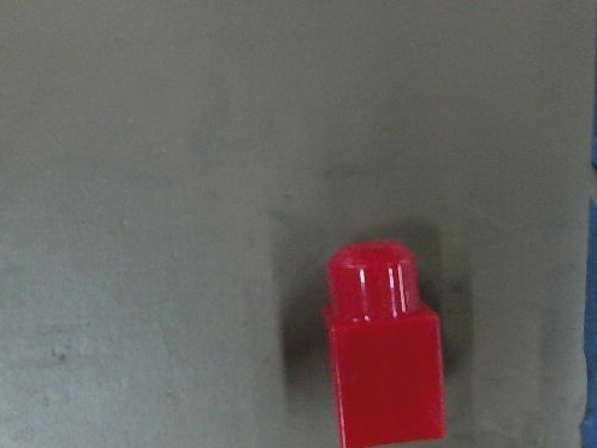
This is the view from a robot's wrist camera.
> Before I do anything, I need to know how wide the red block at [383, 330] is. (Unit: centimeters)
That'd be about 3.1 centimeters.
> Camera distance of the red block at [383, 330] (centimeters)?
About 15.7 centimeters from the camera.
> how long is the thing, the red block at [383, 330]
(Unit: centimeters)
close to 5.9 centimeters
